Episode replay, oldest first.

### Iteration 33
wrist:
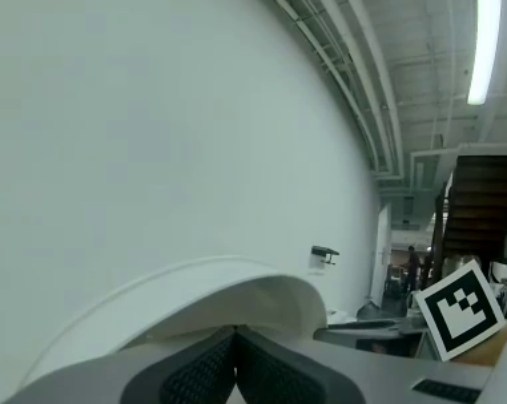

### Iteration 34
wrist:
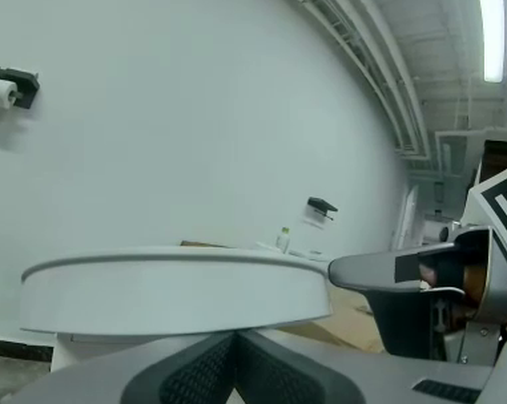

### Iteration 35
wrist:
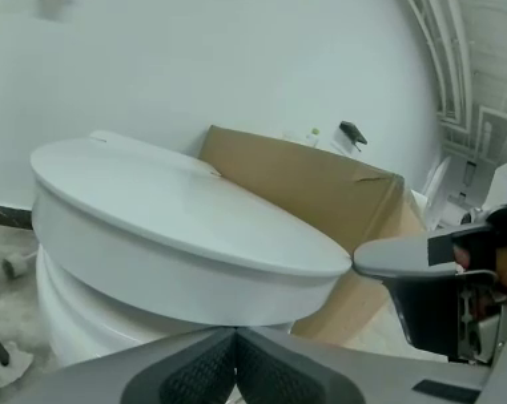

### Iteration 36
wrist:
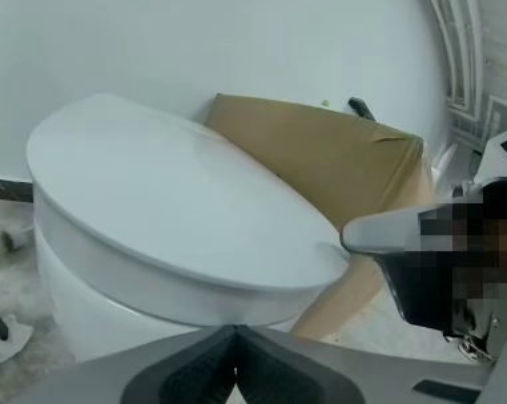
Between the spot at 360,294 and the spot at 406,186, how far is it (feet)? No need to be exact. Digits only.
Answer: 1
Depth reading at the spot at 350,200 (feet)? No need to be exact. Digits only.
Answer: 1
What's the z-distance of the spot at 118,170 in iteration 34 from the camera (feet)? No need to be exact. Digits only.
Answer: 2
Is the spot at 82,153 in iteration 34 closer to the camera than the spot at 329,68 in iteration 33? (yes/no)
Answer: yes
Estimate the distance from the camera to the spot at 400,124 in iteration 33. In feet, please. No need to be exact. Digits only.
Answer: 8
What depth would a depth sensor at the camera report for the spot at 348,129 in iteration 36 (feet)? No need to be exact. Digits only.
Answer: 1
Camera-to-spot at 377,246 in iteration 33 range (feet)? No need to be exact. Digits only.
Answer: 12
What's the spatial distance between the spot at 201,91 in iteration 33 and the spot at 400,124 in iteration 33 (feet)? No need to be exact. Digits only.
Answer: 9
